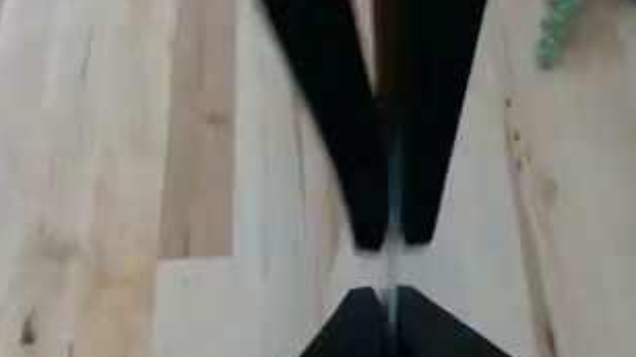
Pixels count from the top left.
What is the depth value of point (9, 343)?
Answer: Around 0.371 meters.
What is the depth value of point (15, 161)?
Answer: Around 0.433 meters.
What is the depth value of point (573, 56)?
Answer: Around 0.454 meters.
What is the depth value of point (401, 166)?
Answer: Around 0.090 meters.
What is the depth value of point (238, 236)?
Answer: Around 0.398 meters.
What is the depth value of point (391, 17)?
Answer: Around 0.085 meters.
